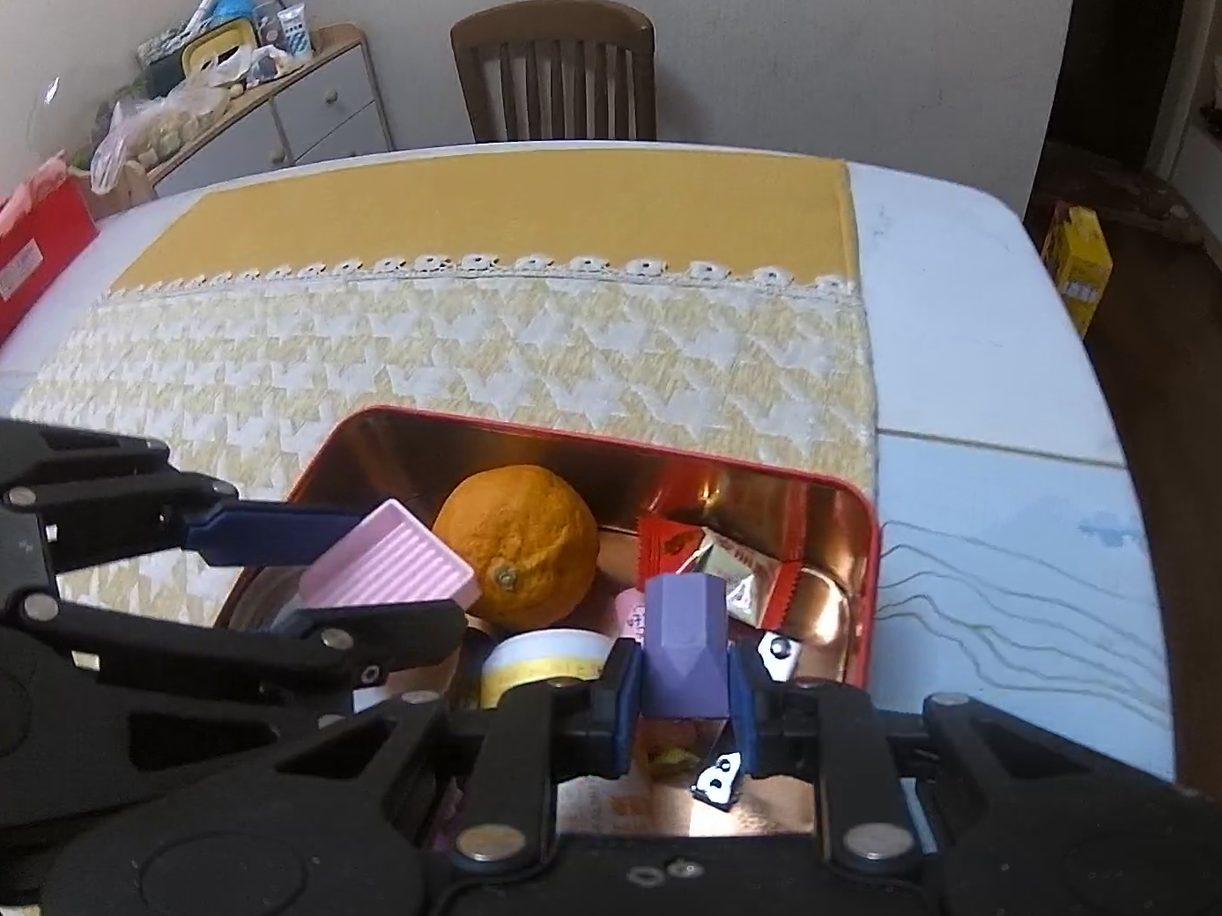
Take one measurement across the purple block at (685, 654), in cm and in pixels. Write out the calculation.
True size: about 3.3 cm
Opposite edges: (685, 572), (685, 719)
Apparent size = 719 - 572 = 147 px
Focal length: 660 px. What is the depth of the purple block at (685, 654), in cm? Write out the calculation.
Distance = focal length * true size / apparent size = 660 * 3.3 / 147 = 14.8 cm
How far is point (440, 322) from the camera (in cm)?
33.7
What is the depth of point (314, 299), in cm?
36.4
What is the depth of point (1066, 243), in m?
1.18
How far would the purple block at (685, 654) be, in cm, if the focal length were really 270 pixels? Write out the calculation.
Distance = focal length * true size / apparent size = 270 * 3.3 / 147 = 6.1 cm
